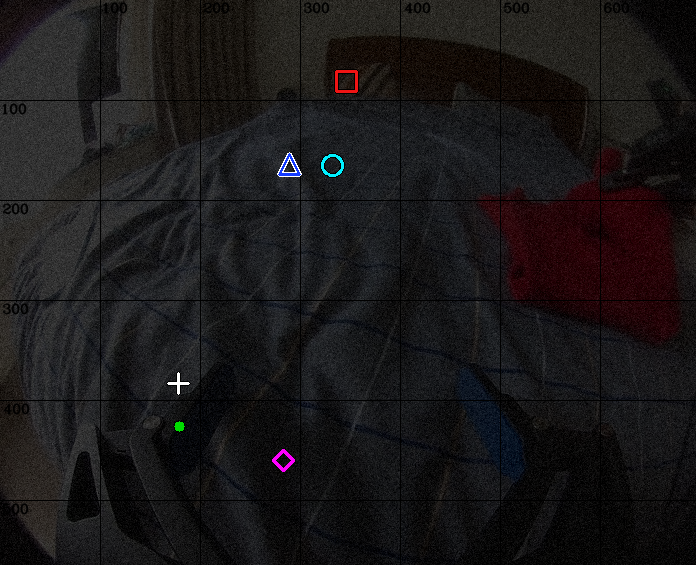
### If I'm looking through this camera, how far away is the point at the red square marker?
130.4 cm

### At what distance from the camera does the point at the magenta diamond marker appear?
9.4 cm

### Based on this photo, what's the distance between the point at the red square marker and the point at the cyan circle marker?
145.4 cm

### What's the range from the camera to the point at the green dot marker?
6.3 cm

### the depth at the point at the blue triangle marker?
35.1 cm

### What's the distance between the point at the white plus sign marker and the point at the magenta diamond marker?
6.6 cm

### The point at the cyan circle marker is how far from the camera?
36.2 cm

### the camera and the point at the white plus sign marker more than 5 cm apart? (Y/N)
Y

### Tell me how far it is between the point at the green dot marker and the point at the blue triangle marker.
36.4 cm

